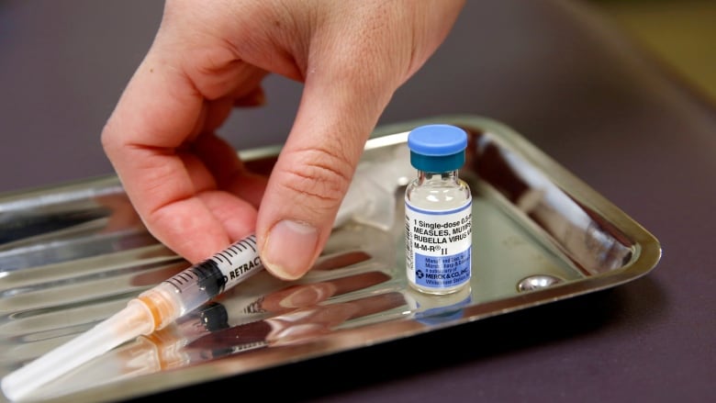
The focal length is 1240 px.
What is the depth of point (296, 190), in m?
0.31
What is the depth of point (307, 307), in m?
0.32
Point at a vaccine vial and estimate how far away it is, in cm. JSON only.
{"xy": [438, 212], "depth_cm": 30.5}
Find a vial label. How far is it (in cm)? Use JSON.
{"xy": [439, 246], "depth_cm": 30.9}
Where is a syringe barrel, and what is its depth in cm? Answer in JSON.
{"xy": [214, 274], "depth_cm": 32.3}
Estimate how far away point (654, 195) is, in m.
0.37
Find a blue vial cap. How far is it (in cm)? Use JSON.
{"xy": [437, 148], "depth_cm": 29.8}
